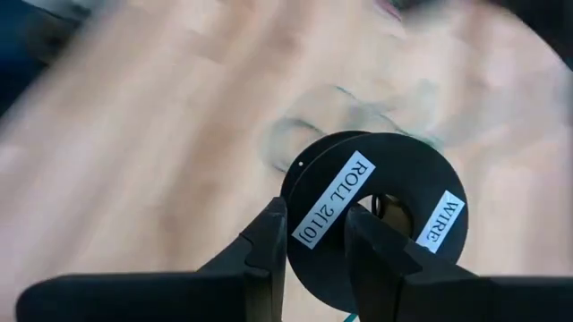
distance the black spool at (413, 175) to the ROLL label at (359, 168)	2.1 cm
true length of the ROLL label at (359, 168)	3.8 cm
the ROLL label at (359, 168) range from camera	10.6 cm
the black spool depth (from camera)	10.7 cm
